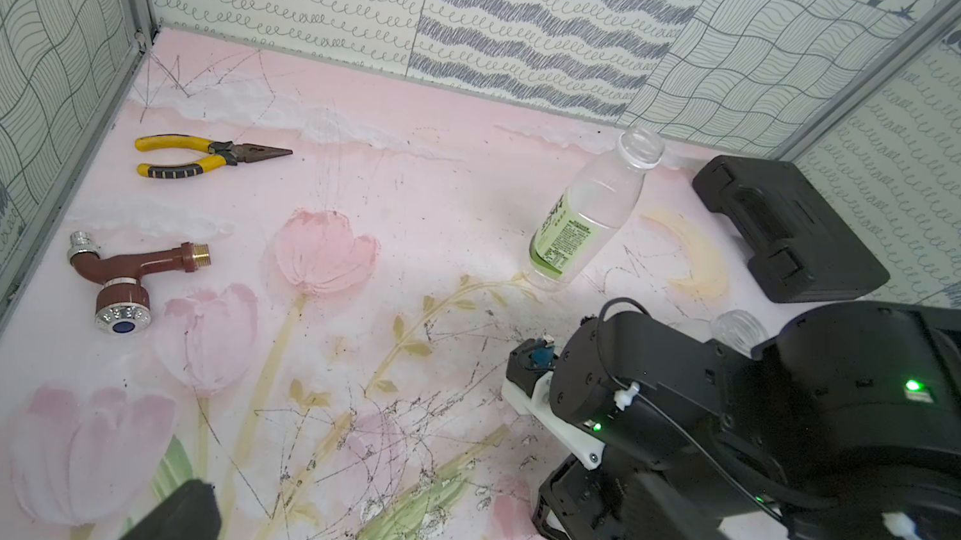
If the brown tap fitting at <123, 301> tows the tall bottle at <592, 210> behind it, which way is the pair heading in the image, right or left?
left
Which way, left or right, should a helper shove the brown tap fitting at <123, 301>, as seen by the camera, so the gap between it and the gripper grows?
left
